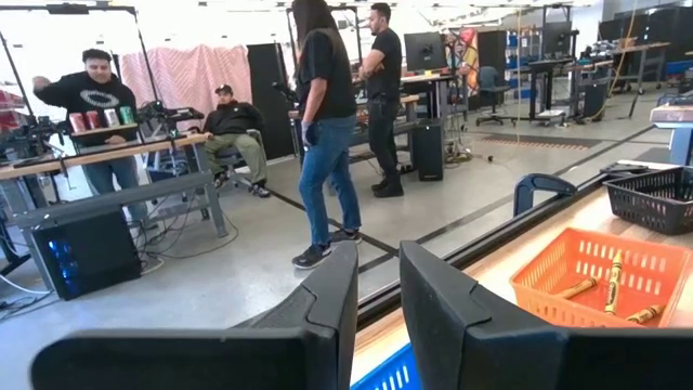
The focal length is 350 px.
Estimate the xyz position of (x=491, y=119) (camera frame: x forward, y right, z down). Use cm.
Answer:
(547.2, 222.4, -122.8)

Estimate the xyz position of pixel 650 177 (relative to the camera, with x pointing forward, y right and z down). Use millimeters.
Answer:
(557, 484, -34)

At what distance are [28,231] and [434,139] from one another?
318.4cm

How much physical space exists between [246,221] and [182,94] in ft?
4.748

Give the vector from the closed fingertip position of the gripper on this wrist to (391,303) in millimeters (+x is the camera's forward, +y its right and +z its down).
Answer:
(290, 38, 101)

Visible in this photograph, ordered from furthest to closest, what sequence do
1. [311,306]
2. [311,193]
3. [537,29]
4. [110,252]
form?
[537,29], [110,252], [311,193], [311,306]

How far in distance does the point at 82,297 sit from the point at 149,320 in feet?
2.254

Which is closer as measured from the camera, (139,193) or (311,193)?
(311,193)

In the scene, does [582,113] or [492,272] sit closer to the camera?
[492,272]

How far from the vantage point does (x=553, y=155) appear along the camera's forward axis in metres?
3.914

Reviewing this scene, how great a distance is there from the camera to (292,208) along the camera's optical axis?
3.314 meters

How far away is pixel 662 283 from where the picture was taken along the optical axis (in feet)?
1.135

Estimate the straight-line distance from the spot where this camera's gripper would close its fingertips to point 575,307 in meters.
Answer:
0.260

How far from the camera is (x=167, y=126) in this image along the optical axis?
7.958 ft

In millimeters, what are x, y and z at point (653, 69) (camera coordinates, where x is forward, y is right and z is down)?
(4715, 4138, -1743)

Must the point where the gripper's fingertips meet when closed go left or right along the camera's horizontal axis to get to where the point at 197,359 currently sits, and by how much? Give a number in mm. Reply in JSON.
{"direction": "left", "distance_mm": 25}

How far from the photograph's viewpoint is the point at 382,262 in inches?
88.29

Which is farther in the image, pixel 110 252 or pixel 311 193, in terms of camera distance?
pixel 110 252

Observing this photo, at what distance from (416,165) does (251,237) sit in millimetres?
1788

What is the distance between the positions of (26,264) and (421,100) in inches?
161.87

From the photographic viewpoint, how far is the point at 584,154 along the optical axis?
3762 mm

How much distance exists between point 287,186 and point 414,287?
12.778 ft

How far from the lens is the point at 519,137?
191.11 inches

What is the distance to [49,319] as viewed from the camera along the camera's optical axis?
2.056m

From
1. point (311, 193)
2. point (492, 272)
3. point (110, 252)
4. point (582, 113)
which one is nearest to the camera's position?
point (492, 272)

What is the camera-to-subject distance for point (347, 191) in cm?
230.2

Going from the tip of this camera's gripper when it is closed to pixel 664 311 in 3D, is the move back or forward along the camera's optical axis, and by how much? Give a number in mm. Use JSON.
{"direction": "forward", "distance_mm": 205}
